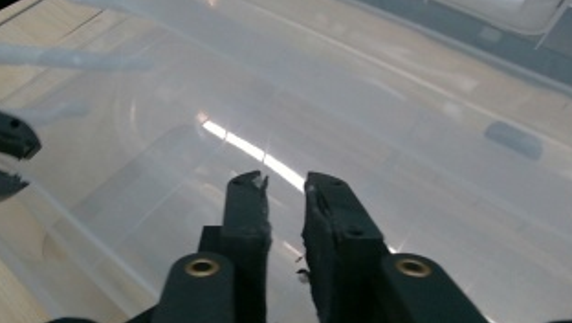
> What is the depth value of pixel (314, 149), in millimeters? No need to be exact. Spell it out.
three hundred sixty-one millimetres
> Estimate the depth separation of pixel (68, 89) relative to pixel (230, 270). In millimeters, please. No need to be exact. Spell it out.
three hundred twenty-three millimetres
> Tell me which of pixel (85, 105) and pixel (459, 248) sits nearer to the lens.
pixel (459, 248)
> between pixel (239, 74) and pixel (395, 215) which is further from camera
pixel (239, 74)
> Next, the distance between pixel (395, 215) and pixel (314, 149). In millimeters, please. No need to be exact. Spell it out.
ninety-four millimetres
